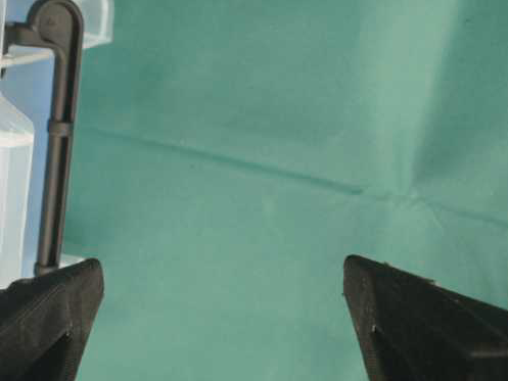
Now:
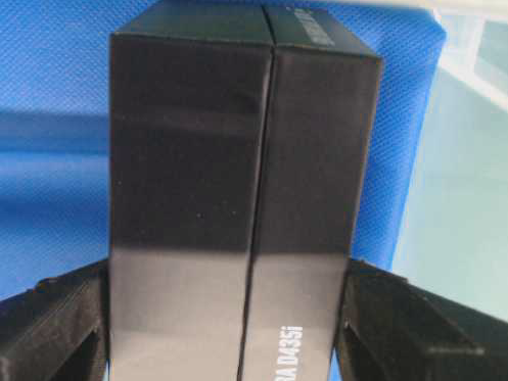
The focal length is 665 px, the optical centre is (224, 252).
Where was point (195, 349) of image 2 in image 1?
out of view
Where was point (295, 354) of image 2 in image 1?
out of view
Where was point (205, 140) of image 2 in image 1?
out of view
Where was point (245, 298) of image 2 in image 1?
out of view
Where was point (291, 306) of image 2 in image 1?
out of view
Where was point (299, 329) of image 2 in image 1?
out of view
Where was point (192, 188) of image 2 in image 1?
out of view
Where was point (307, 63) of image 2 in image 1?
out of view
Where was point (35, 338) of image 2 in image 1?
on the gripper
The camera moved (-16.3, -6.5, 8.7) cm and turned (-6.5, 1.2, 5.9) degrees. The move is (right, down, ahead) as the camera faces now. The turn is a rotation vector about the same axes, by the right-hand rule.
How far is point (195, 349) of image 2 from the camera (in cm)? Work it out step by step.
In image 1: out of view, so can't triangulate
Depth ≈ 15.0 cm
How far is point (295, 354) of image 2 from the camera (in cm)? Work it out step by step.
In image 1: out of view, so can't triangulate
Depth ≈ 15.0 cm
